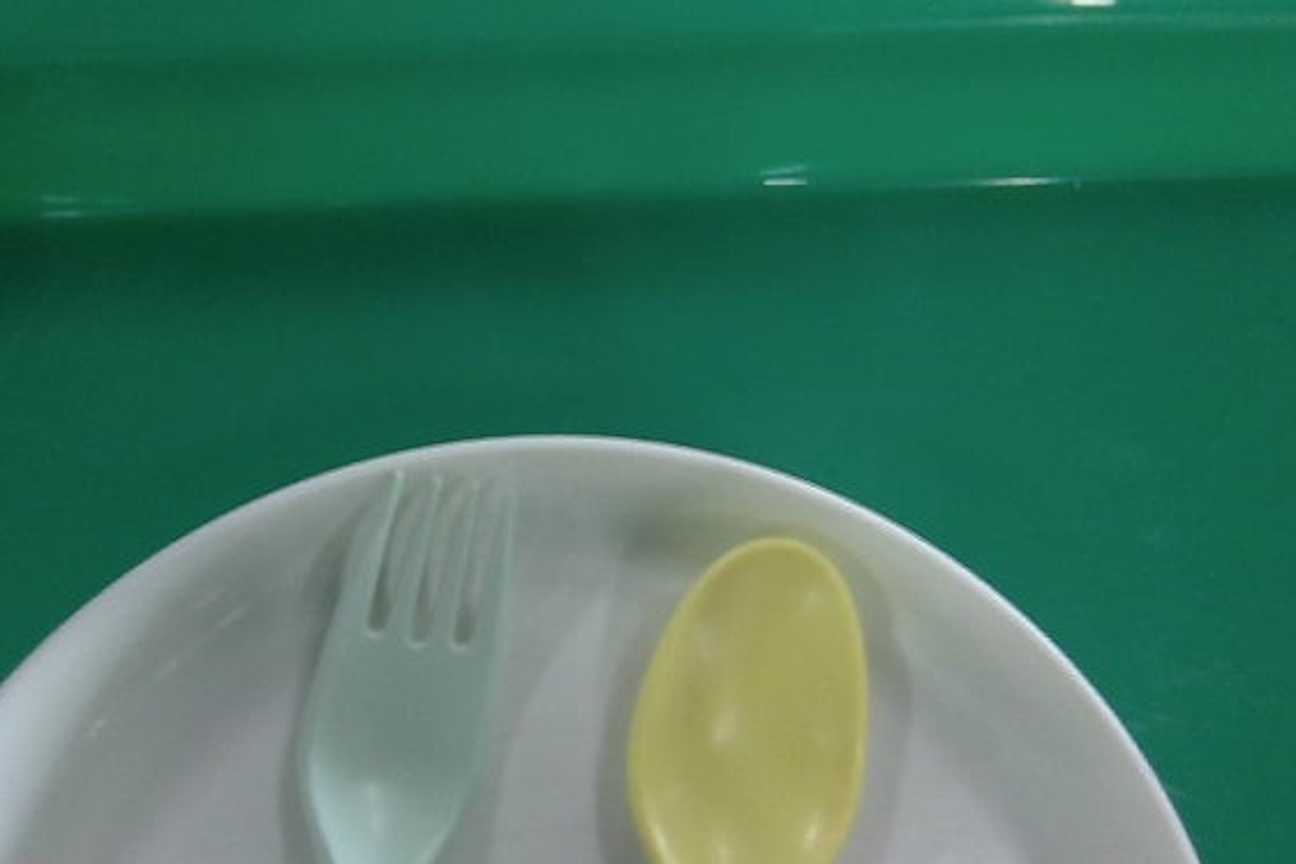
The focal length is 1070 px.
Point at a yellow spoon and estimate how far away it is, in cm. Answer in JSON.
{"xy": [751, 708], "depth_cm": 15.2}
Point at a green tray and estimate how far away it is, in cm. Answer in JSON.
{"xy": [952, 234], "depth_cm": 17.0}
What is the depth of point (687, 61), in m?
0.141
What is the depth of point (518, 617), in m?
0.157
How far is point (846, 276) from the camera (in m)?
0.169
